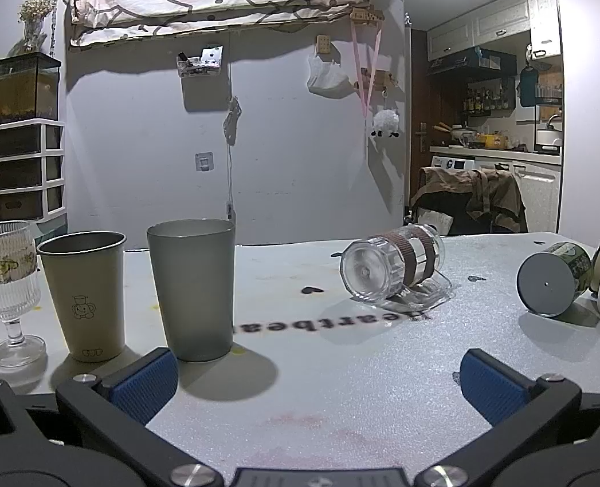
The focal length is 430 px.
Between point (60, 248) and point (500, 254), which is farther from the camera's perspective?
point (500, 254)

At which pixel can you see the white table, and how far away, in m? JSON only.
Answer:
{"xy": [320, 407], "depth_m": 0.286}

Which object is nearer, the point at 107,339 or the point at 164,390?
the point at 164,390

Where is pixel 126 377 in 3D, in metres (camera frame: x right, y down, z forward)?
(-0.049, 0.037, 0.108)

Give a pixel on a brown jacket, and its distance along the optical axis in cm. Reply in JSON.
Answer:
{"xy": [478, 198], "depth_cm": 140.1}

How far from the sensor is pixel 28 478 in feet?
0.17

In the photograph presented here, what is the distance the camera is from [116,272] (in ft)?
1.11

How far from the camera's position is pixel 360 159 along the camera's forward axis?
1353 mm

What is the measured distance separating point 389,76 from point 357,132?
8.68 inches

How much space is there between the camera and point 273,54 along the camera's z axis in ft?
4.05

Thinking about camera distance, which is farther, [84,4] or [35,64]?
[84,4]

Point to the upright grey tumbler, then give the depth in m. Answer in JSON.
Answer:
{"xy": [194, 287], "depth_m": 0.334}

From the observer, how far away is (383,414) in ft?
0.90

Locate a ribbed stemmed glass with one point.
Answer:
[5,287]

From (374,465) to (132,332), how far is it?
0.920ft

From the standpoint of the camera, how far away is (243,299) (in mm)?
500

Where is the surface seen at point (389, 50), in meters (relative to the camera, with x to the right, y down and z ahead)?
(0.288, -0.634, 1.279)

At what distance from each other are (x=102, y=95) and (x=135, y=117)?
0.14 meters

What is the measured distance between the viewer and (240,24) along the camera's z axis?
116.3cm

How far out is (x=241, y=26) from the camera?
46.15 inches

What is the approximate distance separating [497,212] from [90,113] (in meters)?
1.42
